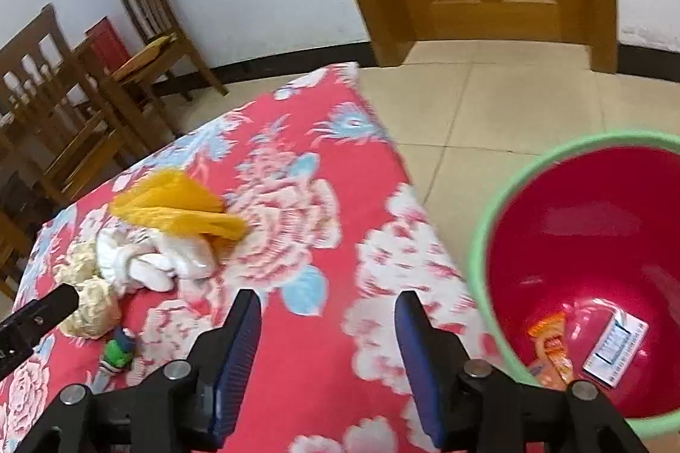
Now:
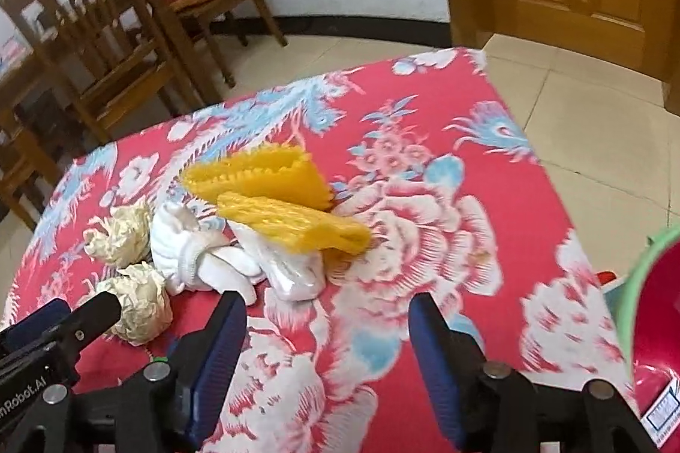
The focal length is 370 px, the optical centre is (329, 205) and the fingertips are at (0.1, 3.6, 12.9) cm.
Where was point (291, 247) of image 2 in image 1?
[180, 237]
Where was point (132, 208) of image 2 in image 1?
[86, 244]
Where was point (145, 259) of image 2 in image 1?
[97, 275]
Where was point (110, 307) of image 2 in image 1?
[67, 299]
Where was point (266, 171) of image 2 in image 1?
[158, 188]
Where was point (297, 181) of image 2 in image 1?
[179, 192]
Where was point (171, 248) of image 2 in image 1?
[109, 260]
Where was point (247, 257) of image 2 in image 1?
[163, 257]
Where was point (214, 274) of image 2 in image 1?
[140, 272]
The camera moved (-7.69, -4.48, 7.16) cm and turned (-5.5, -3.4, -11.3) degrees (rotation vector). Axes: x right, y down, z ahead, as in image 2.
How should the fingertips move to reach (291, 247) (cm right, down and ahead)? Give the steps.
Same point in image 1: (180, 237)
Lens distortion: too large to triangulate
Depth by eye ≈ 16.7 cm
Right of the camera = (x - centre x) * depth / focal length = (291 - 329) * 16.7 / 370 = -1.7 cm
Down from the camera = (y - centre y) * depth / focal length = (247 - 205) * 16.7 / 370 = 1.9 cm
Offset = (right, down, depth) - fingertips = (-1.7, 1.9, 16.7) - (0.1, 3.6, 12.9) = (-1.8, -1.7, 3.8) cm
Would closing now pinch that exact spot? no
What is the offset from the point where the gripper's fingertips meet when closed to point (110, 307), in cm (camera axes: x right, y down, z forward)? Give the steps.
Same point in image 1: (67, 299)
Lens distortion: large, but it mostly cancels out here
Corrected for the turn = (67, 299) rotated by (5.5, 3.4, 11.3) degrees = (93, 211)
Disparity in y = 211 - 307 = -96 px
Pixels from centre = 211 - 205 = 6 px
Depth = (focal length * move down - pixels from centre * move ahead) / disparity = (370 * (-4.48) - 6 * 7.16) / (-96) = (-1657.6 - 42.96) / (-96) = -1700.56 / (-96) = 17.7 cm
Right of the camera ≈ -12.5 cm
Down from the camera ≈ 5.8 cm
Offset = (right, down, depth) - fingertips = (-12.5, 5.8, 17.7) - (0.1, 3.6, 12.9) = (-12.6, 2.2, 4.8) cm
Would closing now pinch that exact spot? no
